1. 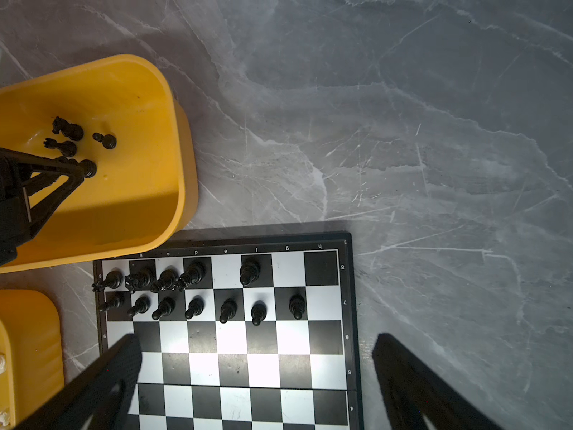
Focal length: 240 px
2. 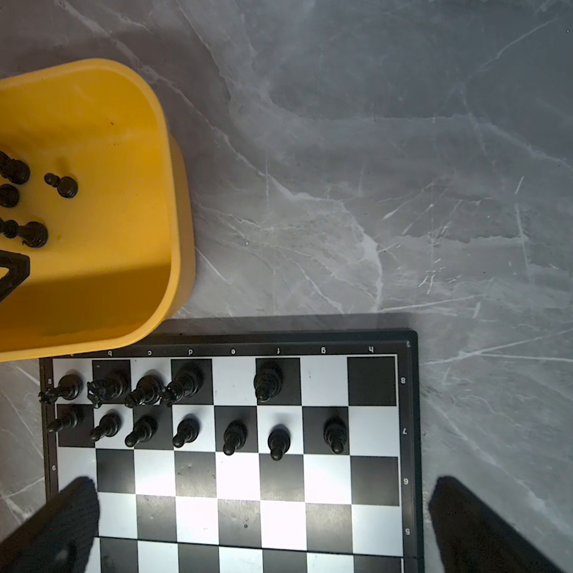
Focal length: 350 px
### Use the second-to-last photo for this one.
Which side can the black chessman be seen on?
left

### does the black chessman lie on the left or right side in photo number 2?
left

